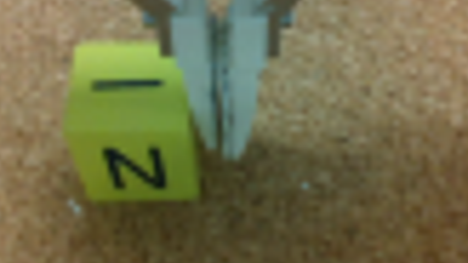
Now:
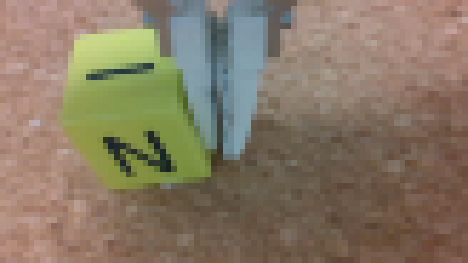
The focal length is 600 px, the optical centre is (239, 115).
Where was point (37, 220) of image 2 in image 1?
out of view
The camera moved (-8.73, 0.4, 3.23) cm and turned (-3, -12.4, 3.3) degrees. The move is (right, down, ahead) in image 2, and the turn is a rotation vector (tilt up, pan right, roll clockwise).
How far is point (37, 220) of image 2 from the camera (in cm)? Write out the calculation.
Same point in image 1: out of view, so can't triangulate
Estimated depth ≈ 18.5 cm
